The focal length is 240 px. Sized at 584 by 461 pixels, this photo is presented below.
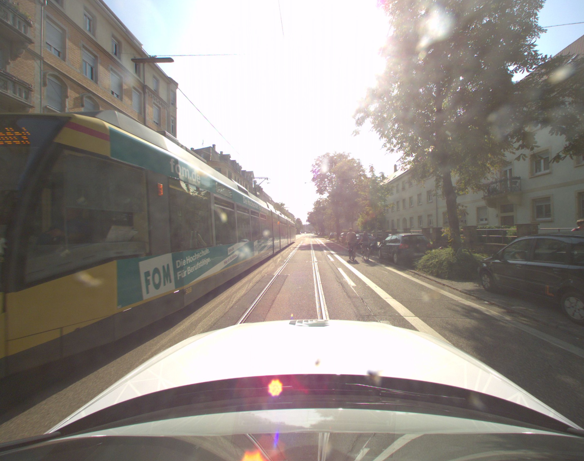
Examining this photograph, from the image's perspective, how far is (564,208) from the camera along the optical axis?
43.7 ft

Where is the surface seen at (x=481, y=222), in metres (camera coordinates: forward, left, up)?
(20.40, -16.94, 0.71)

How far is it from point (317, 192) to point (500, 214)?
87.3 feet

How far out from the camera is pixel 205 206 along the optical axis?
10.5 meters

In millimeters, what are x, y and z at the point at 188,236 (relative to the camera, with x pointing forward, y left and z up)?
(4644, 1954, -110)

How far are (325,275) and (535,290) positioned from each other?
5.39 meters

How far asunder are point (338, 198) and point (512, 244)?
79.0 feet

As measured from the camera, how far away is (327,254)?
16.8m

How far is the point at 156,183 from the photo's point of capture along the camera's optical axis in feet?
12.7

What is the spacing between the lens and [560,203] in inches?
533

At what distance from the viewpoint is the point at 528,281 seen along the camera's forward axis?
4677 mm

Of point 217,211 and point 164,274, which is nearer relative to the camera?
point 164,274

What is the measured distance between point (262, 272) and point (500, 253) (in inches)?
296

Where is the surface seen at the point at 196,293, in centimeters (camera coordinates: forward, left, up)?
(482, 186, -122)

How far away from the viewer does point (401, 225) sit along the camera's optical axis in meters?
38.7

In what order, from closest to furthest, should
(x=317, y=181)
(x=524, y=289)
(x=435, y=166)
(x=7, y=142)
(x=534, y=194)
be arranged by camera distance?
1. (x=7, y=142)
2. (x=524, y=289)
3. (x=435, y=166)
4. (x=534, y=194)
5. (x=317, y=181)

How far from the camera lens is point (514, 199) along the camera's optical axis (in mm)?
16101

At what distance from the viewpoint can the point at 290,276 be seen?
846 centimetres

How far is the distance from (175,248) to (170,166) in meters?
1.41

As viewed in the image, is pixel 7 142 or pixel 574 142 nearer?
pixel 7 142

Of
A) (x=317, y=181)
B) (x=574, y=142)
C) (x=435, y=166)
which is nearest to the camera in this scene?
(x=574, y=142)

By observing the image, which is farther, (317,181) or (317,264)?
(317,181)

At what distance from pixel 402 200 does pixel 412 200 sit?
124 inches
